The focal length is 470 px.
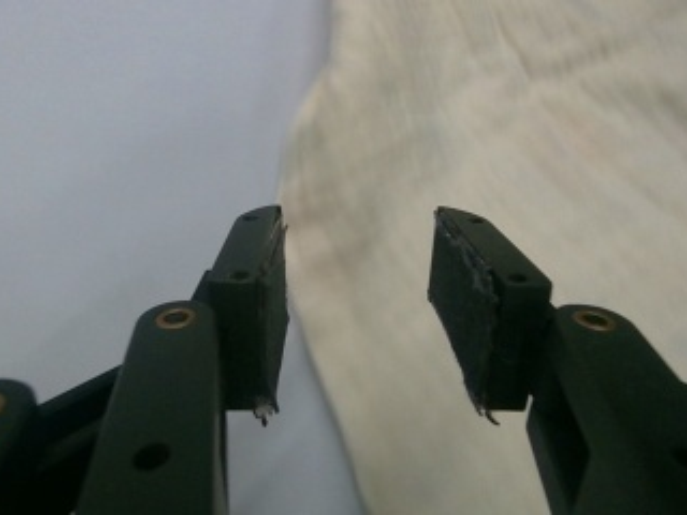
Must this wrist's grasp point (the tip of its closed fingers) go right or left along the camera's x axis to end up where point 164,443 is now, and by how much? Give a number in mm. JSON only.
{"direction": "left", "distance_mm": 21}

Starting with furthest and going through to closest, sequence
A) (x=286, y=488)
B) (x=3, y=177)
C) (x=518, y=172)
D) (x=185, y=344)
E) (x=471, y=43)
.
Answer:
(x=471, y=43), (x=518, y=172), (x=3, y=177), (x=286, y=488), (x=185, y=344)

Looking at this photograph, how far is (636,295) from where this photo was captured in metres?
0.172

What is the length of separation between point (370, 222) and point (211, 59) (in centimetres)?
10.0

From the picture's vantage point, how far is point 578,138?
0.200 metres

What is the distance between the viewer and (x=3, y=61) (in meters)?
0.182

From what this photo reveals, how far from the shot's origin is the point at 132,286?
15.0 centimetres

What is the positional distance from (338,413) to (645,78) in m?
0.210

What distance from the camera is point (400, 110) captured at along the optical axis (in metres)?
0.195

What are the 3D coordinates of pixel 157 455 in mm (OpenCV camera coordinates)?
(-21, 22, 52)

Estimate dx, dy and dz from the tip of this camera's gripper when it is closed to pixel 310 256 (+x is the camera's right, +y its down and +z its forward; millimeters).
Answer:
(-13, 4, 54)

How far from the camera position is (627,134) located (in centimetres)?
20.5

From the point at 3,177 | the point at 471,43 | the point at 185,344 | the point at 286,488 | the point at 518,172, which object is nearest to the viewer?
the point at 185,344

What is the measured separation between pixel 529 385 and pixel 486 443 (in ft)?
0.231

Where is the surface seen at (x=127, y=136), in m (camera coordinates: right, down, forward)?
(-0.082, -0.046, 0.175)

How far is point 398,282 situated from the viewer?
0.162 m

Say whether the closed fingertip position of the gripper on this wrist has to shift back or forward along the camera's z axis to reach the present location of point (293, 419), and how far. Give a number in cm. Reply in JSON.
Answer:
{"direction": "forward", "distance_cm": 3.1}

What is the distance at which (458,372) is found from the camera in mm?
151

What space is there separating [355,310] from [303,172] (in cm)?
5.7

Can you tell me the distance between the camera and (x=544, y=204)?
183 millimetres

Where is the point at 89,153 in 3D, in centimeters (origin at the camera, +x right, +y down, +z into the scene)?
(-9.5, -3.9, 17.0)

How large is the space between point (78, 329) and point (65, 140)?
75 millimetres

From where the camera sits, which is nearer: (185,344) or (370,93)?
(185,344)

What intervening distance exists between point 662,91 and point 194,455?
25.6 cm

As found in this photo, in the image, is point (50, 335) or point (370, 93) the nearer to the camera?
point (50, 335)

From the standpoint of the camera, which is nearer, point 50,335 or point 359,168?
point 50,335

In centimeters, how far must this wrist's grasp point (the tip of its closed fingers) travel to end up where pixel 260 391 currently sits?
4.1
